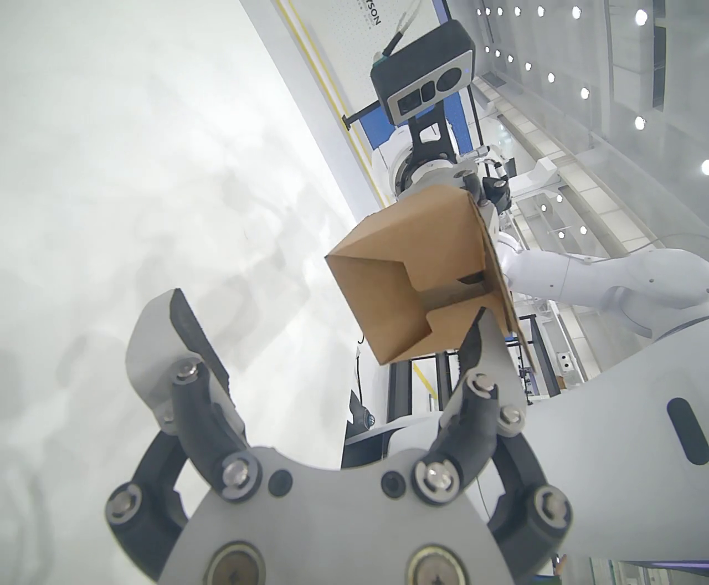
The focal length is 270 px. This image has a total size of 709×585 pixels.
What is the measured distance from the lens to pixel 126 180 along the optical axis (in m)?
0.200

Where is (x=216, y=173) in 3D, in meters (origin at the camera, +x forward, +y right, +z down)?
(0.286, -0.134, -0.136)

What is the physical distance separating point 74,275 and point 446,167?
292mm

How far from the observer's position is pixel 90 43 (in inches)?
7.31

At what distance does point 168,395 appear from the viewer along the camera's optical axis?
0.074 metres

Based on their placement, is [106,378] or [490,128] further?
[490,128]

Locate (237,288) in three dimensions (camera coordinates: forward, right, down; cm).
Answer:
(27.9, -10.6, -0.9)

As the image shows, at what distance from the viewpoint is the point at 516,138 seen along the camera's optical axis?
5452 mm

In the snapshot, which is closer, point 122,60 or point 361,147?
point 122,60

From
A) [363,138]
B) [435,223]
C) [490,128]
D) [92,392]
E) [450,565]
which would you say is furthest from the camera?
[490,128]

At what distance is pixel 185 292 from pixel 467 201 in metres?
0.221

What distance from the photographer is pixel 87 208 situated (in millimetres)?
172

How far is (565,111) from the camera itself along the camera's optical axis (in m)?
4.616

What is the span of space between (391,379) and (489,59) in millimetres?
7360

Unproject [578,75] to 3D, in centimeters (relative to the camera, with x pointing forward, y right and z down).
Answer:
(397.8, 402.5, -371.8)

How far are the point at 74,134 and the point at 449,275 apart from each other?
10.55 inches

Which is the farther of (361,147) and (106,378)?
(361,147)

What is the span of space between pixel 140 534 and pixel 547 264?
0.515 metres

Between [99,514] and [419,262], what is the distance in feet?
0.766

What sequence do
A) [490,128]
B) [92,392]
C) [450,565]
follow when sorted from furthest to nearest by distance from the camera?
[490,128] → [92,392] → [450,565]

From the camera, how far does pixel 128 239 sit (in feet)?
0.634

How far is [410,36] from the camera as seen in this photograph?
2.031 metres

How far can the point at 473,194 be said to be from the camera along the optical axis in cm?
18.8
